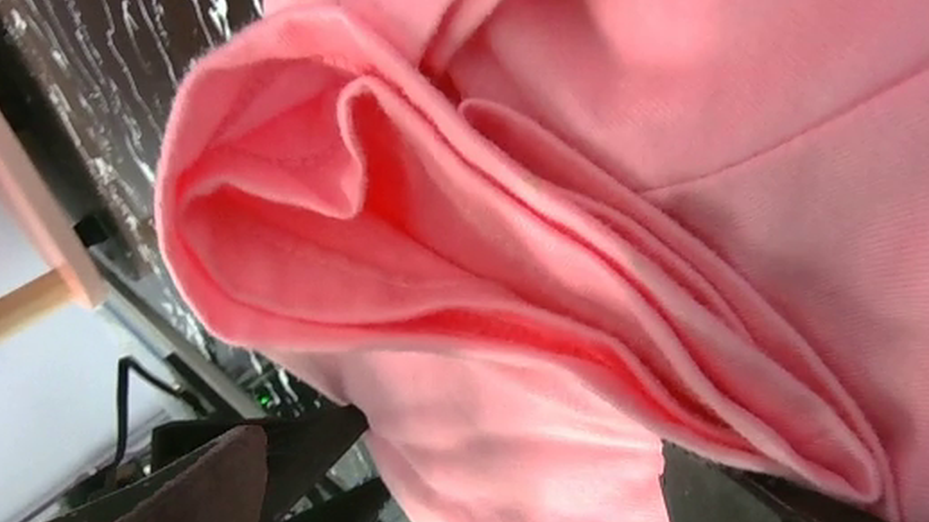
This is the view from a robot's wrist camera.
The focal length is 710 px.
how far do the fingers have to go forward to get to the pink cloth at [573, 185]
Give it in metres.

0.007 m.

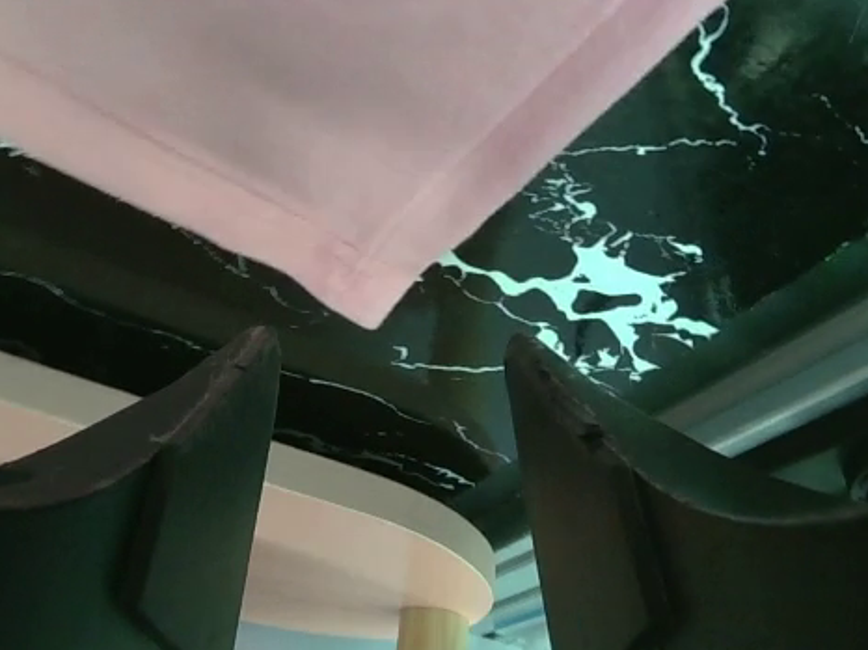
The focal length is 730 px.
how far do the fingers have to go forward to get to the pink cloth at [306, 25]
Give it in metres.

0.041 m.

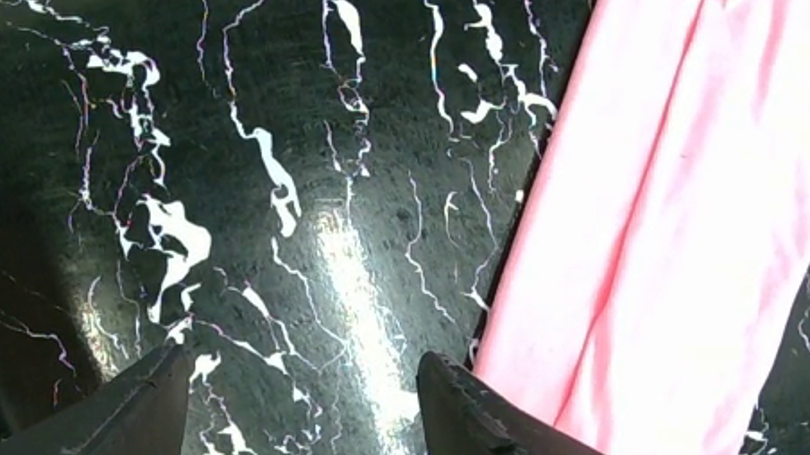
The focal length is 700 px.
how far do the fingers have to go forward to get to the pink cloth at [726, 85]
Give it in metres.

0.239 m.

